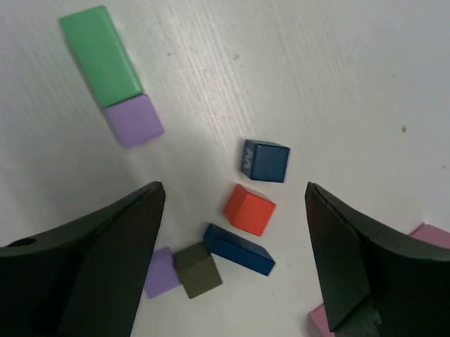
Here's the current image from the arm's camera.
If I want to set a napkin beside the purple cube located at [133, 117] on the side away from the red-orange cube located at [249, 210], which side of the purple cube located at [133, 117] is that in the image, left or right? Left.
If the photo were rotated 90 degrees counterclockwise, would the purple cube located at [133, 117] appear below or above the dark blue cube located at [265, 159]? Below.
